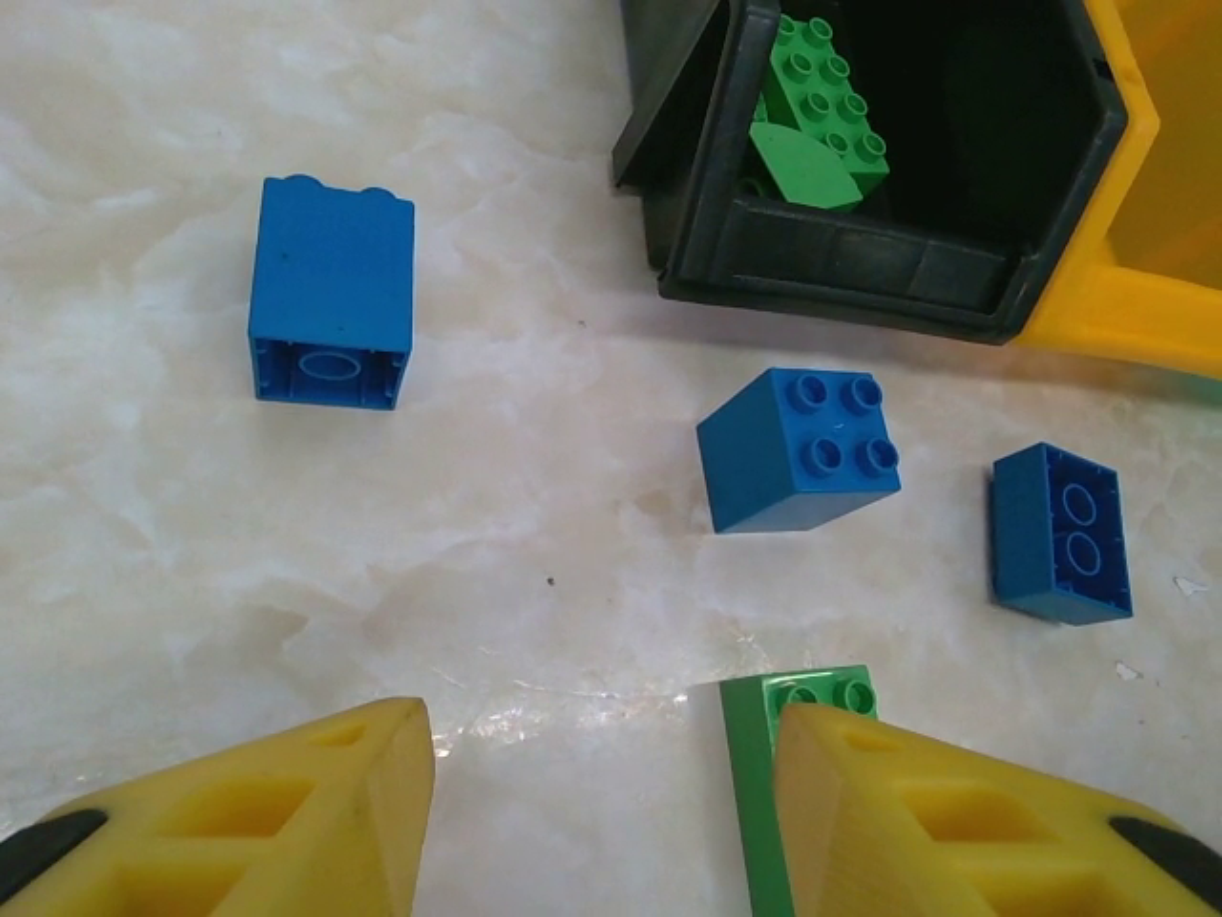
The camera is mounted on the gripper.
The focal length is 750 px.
If pixel rows were numbered from the bottom of the photo upward, which of the tall blue brick located at column 1058, row 524 or the green brick located at column 753, row 702 would sit on a lower-numbered row?
Answer:
the green brick
If this photo were rotated 180 degrees, which side of the green brick located at column 753, row 702 would the tall blue brick located at column 1058, row 524 be on: right or left?
Answer:
left
If the green brick located at column 753, row 702 tows the tall blue brick located at column 1058, row 524 behind it, which way is the pair heading in the image, right or left?
Answer:
left
